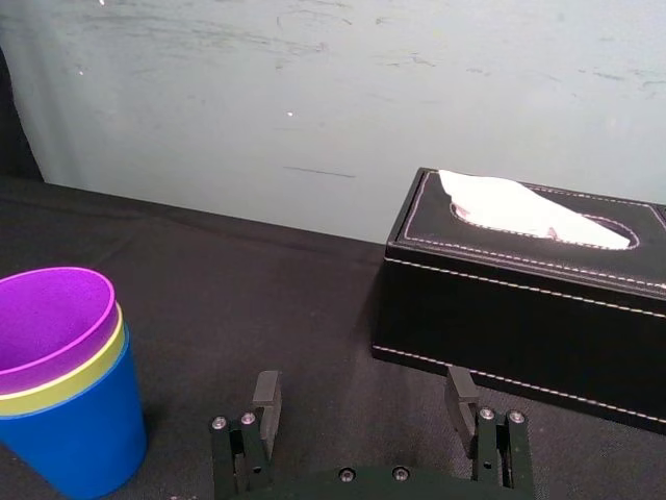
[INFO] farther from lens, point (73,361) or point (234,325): point (234,325)
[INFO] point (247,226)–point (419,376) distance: 10 inches
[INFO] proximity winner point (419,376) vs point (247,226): point (419,376)
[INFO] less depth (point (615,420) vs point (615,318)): point (615,318)
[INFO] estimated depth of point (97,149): 31 inches
